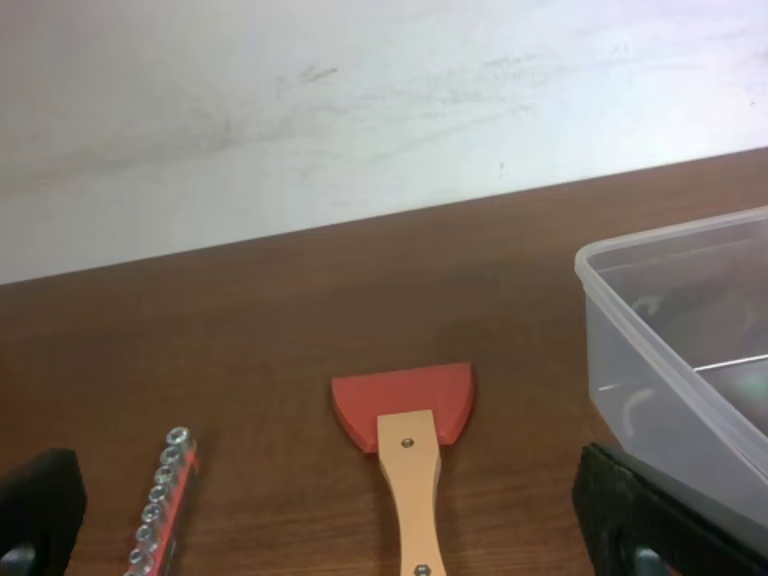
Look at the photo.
the orange-bladed scraper @ (404, 408) fingertip range ... 0.242 meters.
the container @ (712, 290) fingertip range ... 0.295 meters.
